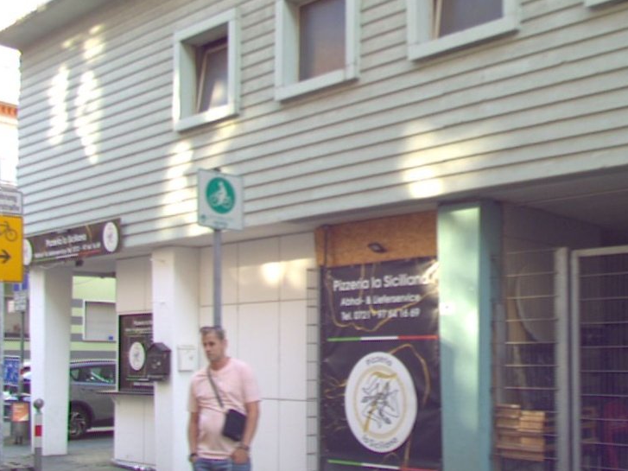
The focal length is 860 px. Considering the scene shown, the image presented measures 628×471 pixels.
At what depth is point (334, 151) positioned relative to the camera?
8.96 meters

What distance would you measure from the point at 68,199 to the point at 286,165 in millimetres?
4687

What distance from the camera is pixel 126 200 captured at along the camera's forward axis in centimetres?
1172

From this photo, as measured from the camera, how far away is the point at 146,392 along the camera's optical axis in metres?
12.2

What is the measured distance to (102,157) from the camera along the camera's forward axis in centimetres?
1225

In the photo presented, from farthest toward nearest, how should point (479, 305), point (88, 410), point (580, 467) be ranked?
point (88, 410), point (580, 467), point (479, 305)

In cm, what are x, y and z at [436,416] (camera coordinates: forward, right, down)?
(810, 119, 168)

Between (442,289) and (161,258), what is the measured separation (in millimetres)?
4618

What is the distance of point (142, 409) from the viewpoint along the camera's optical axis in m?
12.1

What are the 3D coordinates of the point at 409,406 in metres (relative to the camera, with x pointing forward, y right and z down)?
(8.38, 0.95, 1.64)

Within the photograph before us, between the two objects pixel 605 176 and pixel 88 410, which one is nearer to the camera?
pixel 605 176

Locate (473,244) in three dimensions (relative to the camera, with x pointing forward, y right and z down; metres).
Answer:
(7.83, 1.48, 0.08)

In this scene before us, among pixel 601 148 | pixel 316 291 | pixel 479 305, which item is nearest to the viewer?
pixel 601 148

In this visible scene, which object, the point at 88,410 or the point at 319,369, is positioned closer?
the point at 319,369

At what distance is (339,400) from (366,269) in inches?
54.4

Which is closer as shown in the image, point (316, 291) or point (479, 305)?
point (479, 305)

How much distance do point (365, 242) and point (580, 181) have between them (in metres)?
2.66

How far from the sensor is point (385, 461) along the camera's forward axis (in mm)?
8516

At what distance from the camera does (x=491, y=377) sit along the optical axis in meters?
7.70

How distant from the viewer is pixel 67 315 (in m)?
13.9

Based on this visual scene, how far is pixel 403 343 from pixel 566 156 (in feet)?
8.27

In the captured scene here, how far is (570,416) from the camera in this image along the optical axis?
23.4 feet

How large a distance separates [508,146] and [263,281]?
13.4 ft
